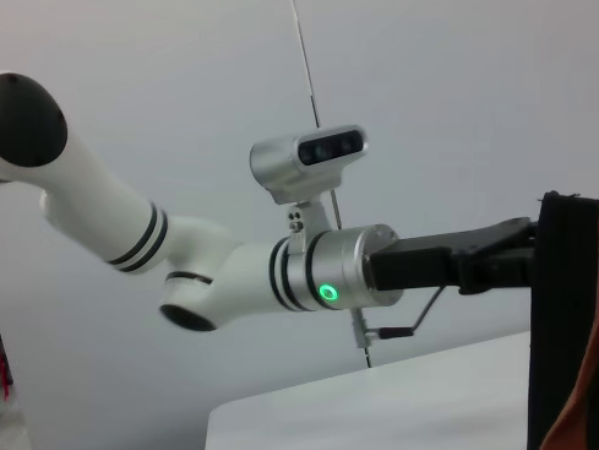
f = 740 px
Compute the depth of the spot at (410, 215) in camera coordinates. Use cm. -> 86.2
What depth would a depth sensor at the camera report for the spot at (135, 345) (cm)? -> 85.0
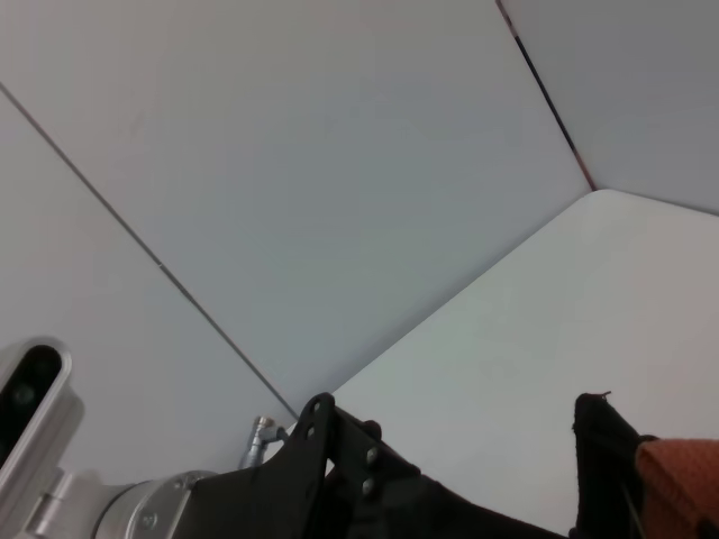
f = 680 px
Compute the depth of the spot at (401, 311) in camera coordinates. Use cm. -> 73.6
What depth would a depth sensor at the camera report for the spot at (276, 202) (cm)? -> 66.2
